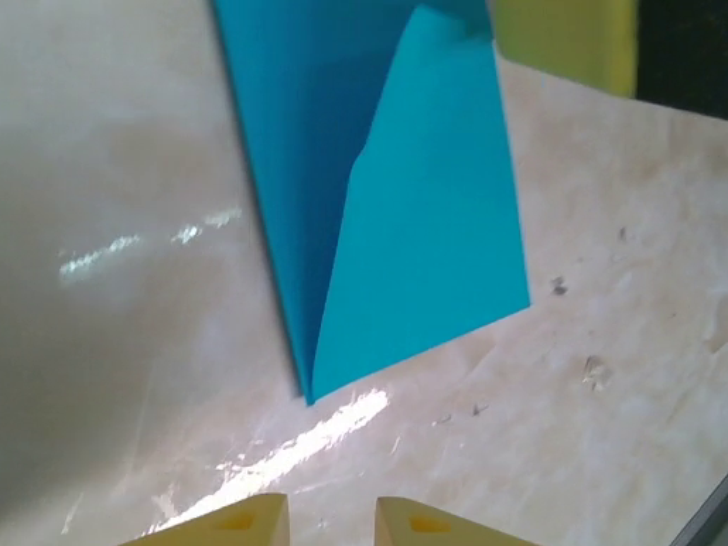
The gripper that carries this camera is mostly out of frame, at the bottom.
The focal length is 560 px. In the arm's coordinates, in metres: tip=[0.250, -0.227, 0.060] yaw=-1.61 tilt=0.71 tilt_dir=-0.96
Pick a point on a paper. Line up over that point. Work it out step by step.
Paper: pixel (380, 187)
Spot straight below the gripper: (215, 450)
Error right in the picture ~ 0.048 m
Error up in the picture ~ 0.068 m
Picture right, in the arm's axes = (cos(yaw), sin(yaw)) = (cos(-1.61), sin(-1.61)) = (-0.039, -0.999)
Picture up, in the arm's axes = (-sin(yaw), cos(yaw)) = (0.999, -0.039)
Move = error right * picture right + error up * picture up = 0.048 * (-0.039, -0.999) + 0.068 * (0.999, -0.039) = (0.066, -0.051) m
New position = tip + move = (0.250, -0.227) + (0.066, -0.051) = (0.316, -0.278) m
Distance to move = sqrt(0.066**2 + (-0.051)**2) = 0.083 m
Lined up already (within 0.02 m)? 0.083 >= 0.02, so no
